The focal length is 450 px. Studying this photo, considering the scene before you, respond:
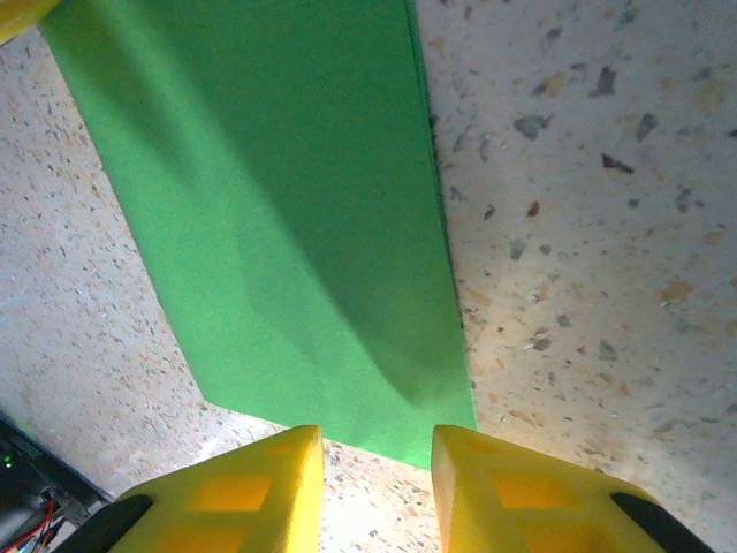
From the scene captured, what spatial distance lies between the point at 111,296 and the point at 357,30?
134 millimetres

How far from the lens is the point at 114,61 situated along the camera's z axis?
10.1 centimetres

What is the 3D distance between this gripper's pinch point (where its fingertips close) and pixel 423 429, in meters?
0.012

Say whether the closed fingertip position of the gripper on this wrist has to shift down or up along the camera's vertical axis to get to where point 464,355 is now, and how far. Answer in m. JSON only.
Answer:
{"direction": "up", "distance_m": 0.021}

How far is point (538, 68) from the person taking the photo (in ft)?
0.189

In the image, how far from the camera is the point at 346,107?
7.5cm

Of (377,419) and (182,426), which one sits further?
(182,426)

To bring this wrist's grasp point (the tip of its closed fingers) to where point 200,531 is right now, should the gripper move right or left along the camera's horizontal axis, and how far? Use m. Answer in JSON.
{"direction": "left", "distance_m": 0.024}

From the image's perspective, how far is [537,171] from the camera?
63mm

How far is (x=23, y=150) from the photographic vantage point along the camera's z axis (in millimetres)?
145

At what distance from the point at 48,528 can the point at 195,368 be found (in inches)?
13.04

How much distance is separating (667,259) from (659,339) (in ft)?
0.041

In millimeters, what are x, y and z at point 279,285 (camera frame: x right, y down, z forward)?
(-21, 1, 104)

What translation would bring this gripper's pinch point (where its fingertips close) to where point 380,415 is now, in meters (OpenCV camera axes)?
(0.001, -0.003, 0.012)

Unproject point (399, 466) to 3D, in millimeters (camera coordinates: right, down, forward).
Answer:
(7, 45, 110)

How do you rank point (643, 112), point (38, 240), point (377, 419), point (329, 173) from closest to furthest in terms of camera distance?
point (643, 112) < point (329, 173) < point (377, 419) < point (38, 240)

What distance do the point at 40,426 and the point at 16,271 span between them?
18.0 centimetres

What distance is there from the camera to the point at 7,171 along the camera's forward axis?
0.158 meters

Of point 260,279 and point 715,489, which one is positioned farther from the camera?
point 260,279

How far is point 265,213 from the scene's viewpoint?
97mm

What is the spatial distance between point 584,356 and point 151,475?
0.229 meters

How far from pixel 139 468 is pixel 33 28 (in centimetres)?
20.3

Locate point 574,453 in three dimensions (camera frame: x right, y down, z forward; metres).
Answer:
(0.037, 0.031, 0.081)

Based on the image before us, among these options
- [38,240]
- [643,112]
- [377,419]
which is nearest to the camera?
[643,112]

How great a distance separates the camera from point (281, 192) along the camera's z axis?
0.092m

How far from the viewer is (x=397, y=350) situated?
0.306 feet

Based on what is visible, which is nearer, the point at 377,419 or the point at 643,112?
the point at 643,112
